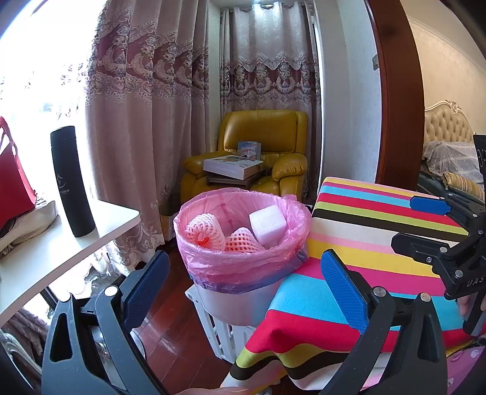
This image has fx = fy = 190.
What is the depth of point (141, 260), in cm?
104.5
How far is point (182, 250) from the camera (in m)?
0.266
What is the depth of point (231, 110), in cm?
192.3
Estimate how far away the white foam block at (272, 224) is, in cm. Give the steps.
Real span ≈ 6.6 cm
Edges: (254, 233), (285, 219)
Apparent span = sqrt((285 - 254)^2 + (233 - 219)^2) = 34 px
Depth = focal length * real span / apparent span = 190 * 6.6 / 34 = 36.9 cm
